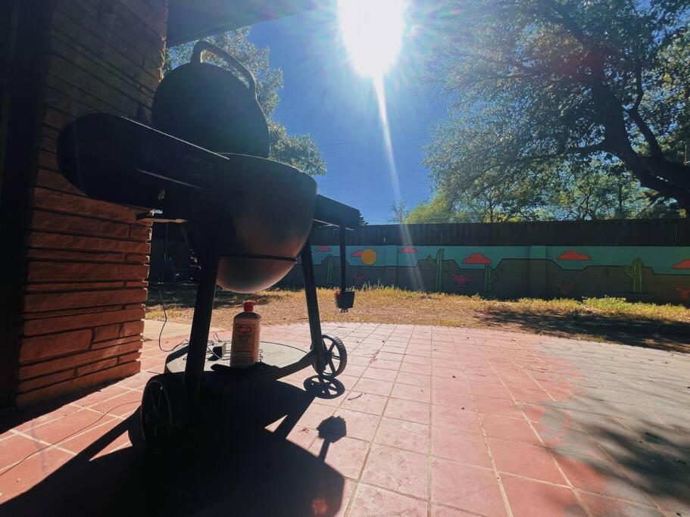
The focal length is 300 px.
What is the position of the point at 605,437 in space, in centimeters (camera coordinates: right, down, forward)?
(145, 100, 168)

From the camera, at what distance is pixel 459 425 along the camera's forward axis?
1766mm

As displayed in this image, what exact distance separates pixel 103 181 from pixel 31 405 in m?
1.61

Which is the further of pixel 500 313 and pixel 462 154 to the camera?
pixel 462 154

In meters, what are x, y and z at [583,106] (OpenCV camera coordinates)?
(6.12, -3.91, 7.76)

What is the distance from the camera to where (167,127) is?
1597 millimetres

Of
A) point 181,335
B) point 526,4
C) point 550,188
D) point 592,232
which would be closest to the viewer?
point 181,335

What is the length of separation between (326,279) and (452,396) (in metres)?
13.6

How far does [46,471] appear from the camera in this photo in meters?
1.23

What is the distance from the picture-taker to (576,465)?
141cm

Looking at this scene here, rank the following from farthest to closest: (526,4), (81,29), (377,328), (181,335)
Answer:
(526,4) > (377,328) > (181,335) > (81,29)

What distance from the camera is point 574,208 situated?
1003 inches

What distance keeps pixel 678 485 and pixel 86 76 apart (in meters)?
3.86

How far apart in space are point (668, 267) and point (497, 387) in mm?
13700

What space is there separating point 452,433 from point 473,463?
26 cm

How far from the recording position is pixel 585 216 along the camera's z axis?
24766 mm

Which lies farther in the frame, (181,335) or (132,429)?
(181,335)

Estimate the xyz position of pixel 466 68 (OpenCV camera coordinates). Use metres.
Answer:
(3.53, -5.50, 8.76)

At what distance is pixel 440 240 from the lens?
1413cm

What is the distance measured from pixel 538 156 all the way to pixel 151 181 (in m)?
10.8

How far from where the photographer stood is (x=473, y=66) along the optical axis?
868 cm

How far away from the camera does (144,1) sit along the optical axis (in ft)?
7.65

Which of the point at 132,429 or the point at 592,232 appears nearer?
the point at 132,429
